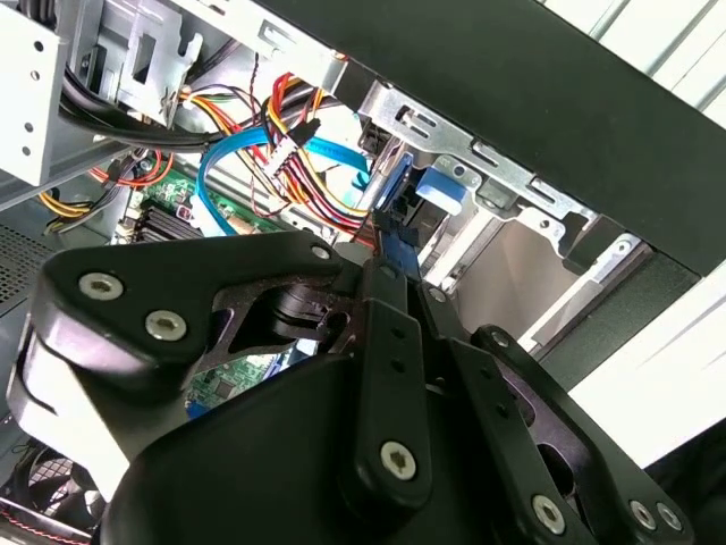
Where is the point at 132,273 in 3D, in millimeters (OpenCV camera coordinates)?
(-39, 0, 75)

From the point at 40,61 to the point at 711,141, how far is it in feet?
0.702

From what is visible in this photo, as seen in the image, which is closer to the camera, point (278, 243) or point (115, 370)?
point (115, 370)

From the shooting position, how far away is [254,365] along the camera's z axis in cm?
41.5

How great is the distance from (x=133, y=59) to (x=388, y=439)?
0.265 metres

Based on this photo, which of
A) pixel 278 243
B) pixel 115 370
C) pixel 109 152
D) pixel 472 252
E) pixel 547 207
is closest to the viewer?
pixel 115 370

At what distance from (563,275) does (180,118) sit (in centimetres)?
27.6

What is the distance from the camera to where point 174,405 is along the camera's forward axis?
2.83 inches

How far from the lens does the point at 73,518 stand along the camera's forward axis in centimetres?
33.8

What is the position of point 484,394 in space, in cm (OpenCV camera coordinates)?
(2.4, 2.4, 8.8)

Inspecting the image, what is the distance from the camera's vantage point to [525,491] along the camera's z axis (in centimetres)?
6.8

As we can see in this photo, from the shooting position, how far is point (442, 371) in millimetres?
101

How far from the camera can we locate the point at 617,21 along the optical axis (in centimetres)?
26.3

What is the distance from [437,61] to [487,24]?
0.051 ft

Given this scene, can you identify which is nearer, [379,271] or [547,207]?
[379,271]

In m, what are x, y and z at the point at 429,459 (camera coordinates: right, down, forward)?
(0.010, 0.028, 0.066)

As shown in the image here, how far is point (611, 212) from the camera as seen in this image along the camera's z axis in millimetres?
139

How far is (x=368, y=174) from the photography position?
225 mm

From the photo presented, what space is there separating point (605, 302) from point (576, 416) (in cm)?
6.7

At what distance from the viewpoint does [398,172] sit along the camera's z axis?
16.9 cm

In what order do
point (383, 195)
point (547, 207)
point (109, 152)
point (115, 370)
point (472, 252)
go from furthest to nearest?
point (472, 252), point (109, 152), point (383, 195), point (547, 207), point (115, 370)

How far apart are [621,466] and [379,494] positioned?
6.0 centimetres

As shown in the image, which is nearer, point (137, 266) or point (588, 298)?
point (137, 266)
